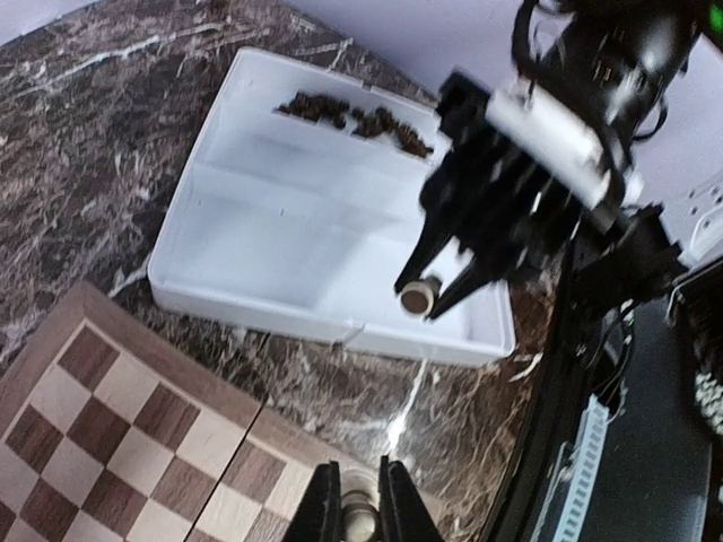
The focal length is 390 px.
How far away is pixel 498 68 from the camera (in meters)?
0.489

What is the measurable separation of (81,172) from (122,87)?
0.375ft

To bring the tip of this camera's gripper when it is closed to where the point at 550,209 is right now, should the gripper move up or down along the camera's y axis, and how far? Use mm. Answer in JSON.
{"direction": "up", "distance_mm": 68}

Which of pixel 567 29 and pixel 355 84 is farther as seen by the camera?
pixel 355 84

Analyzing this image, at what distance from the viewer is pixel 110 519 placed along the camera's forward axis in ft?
0.502

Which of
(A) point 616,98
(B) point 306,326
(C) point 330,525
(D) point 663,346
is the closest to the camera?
(C) point 330,525

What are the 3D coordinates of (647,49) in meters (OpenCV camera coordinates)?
(0.125, -0.094, 0.111)

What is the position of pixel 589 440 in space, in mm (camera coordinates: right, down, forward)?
(251, 177, 330)

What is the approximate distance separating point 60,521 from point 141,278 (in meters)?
0.171

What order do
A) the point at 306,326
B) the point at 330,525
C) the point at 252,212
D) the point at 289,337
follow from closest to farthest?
1. the point at 330,525
2. the point at 306,326
3. the point at 289,337
4. the point at 252,212

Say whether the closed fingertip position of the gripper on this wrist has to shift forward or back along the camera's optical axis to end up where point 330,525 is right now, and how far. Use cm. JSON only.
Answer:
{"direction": "back", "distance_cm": 2.8}

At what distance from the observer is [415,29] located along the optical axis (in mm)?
508

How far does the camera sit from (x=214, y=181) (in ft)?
0.922

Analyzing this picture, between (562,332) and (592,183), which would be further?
(562,332)

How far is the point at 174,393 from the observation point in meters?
0.201

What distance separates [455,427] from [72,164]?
38.4 cm

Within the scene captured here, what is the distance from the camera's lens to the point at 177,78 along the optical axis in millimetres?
341

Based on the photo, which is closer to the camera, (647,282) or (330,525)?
(330,525)

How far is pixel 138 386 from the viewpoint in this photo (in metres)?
0.194

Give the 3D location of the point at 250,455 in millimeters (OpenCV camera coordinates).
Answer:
(-58, 105, 201)

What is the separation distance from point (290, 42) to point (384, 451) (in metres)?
0.475

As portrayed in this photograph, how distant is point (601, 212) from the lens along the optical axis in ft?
0.432

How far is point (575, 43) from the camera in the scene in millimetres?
128

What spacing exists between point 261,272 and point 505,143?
22.6cm

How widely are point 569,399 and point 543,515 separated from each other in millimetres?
126

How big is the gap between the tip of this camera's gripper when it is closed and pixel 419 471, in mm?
197

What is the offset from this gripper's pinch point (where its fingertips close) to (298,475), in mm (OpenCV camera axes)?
(-34, 66, 114)
